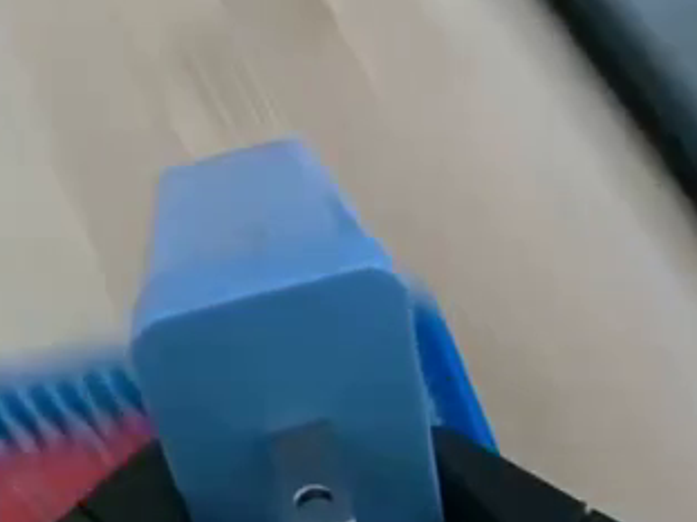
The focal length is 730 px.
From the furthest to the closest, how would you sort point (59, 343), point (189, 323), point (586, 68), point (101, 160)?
point (586, 68) → point (101, 160) → point (59, 343) → point (189, 323)

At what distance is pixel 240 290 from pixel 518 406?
21.8 cm

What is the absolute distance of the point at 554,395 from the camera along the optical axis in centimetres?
27.7

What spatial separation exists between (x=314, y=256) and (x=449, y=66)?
287mm

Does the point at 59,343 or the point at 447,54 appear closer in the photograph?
the point at 59,343

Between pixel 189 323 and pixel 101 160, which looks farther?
pixel 101 160

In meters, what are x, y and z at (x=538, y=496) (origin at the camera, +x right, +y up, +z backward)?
(0.020, -0.025, -0.079)

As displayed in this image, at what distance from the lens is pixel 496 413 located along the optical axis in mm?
266

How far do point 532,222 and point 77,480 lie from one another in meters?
0.219

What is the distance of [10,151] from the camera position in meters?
0.253

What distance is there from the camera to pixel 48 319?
8.94 inches

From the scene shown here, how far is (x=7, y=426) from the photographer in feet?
0.522

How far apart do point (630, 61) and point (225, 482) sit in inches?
13.56

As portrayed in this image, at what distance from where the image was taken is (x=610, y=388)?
28.7cm

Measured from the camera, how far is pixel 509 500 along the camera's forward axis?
0.077m

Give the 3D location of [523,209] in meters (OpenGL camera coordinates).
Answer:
(0.070, 0.020, -0.317)

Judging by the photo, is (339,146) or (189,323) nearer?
(189,323)

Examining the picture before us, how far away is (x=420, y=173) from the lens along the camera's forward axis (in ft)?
1.014

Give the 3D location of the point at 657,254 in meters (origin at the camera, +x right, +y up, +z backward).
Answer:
(0.128, 0.002, -0.329)

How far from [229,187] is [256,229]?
2.1cm

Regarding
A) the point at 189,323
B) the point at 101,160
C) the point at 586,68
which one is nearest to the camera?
the point at 189,323

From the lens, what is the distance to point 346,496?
7.4 centimetres
